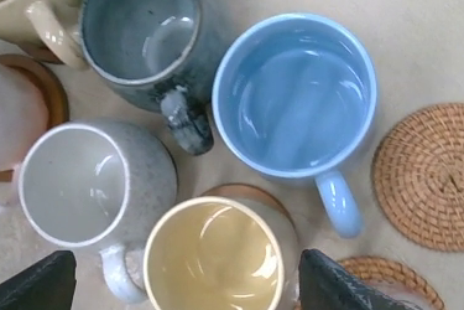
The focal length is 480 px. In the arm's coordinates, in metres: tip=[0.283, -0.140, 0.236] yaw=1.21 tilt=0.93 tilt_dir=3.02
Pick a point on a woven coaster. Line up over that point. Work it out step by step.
Woven coaster: pixel (449, 169)
Where the gripper would land: (284, 231)
Offset right in the image: about 0.113 m
Offset up in the image: about 0.044 m
Image right, in the arm's axes = (cos(yaw), sin(yaw)) = (cos(1.21), sin(1.21)) = (0.353, 0.936)
Image up, in the arm's axes = (-sin(yaw), cos(yaw)) = (-0.936, 0.353)
Move = offset right * image right + offset up * image up = 0.113 * (0.353, 0.936) + 0.044 * (-0.936, 0.353) = (-0.001, 0.121) m
Target = tip + move = (0.283, -0.140) + (-0.001, 0.121) = (0.282, -0.019) m
Distance to move = sqrt((-0.001)^2 + 0.121^2) = 0.121 m
Already lined up (within 0.02 m)? 0.121 >= 0.02, so no
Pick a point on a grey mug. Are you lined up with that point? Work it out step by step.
Grey mug: pixel (155, 40)
Where the gripper would land: (284, 231)
Offset right in the image: about -0.094 m
Offset up in the image: about 0.144 m
Image right, in the arm's axes = (cos(yaw), sin(yaw)) = (cos(1.21), sin(1.21)) = (0.353, 0.936)
Image up, in the arm's axes = (-sin(yaw), cos(yaw)) = (-0.936, 0.353)
Move = offset right * image right + offset up * image up = -0.094 * (0.353, 0.936) + 0.144 * (-0.936, 0.353) = (-0.168, -0.037) m
Target = tip + move = (0.283, -0.140) + (-0.168, -0.037) = (0.115, -0.177) m
Distance to move = sqrt((-0.168)^2 + (-0.037)^2) = 0.172 m
Lined up (within 0.02 m)? 0.172 >= 0.02, so no
